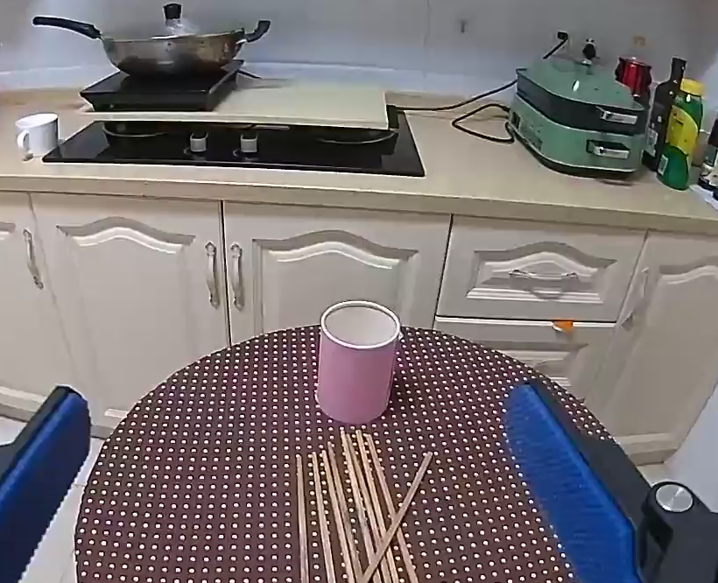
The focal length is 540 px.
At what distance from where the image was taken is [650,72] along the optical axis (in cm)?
111.9

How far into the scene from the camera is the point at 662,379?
1.141 meters

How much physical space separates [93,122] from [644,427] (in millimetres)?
1559

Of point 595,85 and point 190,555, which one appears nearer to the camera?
point 190,555

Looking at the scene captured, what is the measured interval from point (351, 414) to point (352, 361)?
7.3cm

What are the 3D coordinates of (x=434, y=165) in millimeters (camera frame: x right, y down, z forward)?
(146, -237, 999)

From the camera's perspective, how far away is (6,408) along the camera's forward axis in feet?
4.099

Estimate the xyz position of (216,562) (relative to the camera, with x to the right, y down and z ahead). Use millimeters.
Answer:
(-113, 233, 407)

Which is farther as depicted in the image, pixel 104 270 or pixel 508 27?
pixel 508 27

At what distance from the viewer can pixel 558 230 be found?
0.922 meters

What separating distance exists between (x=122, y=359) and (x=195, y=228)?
39.5 centimetres

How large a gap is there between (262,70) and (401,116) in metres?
0.382

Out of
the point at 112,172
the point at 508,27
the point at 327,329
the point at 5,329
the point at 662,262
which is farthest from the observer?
the point at 508,27

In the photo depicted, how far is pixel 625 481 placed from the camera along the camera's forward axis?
0.279 ft

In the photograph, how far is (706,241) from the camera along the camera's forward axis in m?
0.934

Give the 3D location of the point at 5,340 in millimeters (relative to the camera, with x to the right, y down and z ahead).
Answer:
(-836, 136, 1093)

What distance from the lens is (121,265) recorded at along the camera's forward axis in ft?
3.177

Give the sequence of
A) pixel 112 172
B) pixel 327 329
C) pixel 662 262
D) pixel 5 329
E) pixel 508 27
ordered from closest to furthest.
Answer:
pixel 327 329 < pixel 112 172 < pixel 662 262 < pixel 5 329 < pixel 508 27

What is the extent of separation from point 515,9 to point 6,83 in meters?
1.470

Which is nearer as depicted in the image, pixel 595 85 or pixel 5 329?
pixel 595 85

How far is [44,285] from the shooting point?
3.275 feet

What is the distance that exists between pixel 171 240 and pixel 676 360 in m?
1.132

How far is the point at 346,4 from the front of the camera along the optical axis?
1204 mm
